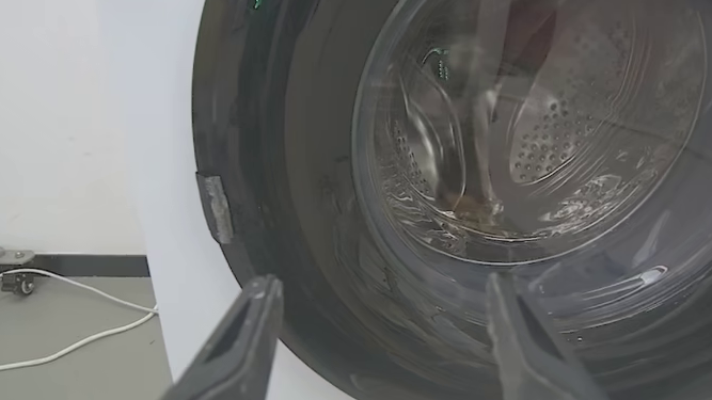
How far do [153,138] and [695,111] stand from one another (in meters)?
0.390

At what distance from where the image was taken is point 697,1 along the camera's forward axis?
0.336m

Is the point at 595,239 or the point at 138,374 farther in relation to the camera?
the point at 138,374

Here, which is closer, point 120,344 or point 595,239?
point 595,239

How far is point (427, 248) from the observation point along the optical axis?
1.367 feet

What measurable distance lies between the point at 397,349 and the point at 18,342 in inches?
33.45

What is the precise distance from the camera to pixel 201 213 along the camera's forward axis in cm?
38.2

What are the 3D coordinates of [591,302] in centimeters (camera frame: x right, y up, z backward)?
(19.7, -8.5, -41.7)

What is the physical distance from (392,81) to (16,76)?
2.750 ft

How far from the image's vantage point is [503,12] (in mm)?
358

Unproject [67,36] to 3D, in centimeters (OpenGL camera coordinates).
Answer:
(-46.5, 26.2, -90.6)

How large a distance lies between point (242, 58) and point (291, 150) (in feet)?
0.206

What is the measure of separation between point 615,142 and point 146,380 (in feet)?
2.573

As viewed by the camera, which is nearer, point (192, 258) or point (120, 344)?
point (192, 258)

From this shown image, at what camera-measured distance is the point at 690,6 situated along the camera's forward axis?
1.122ft

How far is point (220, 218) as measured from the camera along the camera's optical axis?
0.349m

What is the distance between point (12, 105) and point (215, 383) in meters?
1.075

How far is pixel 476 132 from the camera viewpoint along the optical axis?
40.4 centimetres

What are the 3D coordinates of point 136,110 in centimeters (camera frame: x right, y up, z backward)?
(-14.1, 5.7, -35.6)

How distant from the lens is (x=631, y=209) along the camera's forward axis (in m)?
0.426

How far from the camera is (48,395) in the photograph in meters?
0.829
